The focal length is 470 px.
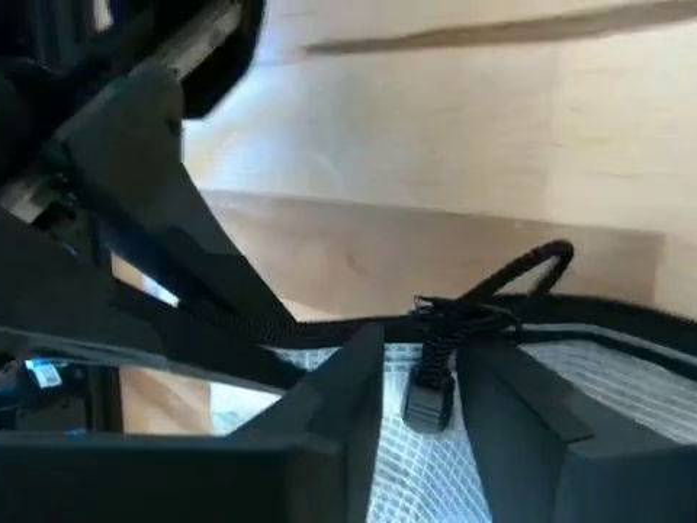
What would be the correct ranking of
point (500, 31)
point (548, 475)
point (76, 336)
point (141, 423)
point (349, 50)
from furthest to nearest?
point (141, 423) → point (349, 50) → point (500, 31) → point (76, 336) → point (548, 475)

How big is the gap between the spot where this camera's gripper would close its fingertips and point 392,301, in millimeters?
65

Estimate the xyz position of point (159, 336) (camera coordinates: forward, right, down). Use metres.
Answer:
(0.109, -0.043, 0.017)

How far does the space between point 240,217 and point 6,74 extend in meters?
0.13

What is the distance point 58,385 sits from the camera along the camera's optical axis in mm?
351

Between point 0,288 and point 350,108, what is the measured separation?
0.13 metres

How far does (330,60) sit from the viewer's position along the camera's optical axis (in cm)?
18.5

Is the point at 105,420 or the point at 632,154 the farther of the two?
the point at 105,420

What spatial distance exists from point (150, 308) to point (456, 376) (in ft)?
0.24

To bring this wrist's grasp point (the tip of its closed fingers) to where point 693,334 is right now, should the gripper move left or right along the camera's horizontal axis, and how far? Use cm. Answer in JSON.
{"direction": "right", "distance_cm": 6.2}

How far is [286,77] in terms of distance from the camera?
203 millimetres

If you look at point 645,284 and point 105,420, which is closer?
point 645,284

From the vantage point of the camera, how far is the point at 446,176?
0.494ft

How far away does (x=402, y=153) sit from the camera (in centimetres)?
16.4

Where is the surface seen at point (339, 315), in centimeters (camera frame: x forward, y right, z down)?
(19.6, -0.4, 2.3)

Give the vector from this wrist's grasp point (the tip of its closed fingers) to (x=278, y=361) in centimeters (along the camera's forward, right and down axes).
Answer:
(1.1, -3.5, 0.5)

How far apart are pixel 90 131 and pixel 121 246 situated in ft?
0.09

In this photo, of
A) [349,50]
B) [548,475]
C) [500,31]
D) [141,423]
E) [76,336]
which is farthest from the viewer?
[141,423]

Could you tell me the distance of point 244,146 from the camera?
225 mm

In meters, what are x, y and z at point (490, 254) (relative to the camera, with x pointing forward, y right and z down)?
(0.141, 0.043, -0.002)

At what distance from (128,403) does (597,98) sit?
37.0 centimetres

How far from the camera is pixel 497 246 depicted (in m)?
0.14

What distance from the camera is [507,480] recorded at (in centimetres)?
7.3

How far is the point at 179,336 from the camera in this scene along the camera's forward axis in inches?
4.36

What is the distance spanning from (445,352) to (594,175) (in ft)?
0.20

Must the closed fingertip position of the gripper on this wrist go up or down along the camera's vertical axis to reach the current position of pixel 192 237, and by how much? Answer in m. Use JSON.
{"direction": "up", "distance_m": 0.025}

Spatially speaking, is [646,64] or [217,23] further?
[217,23]
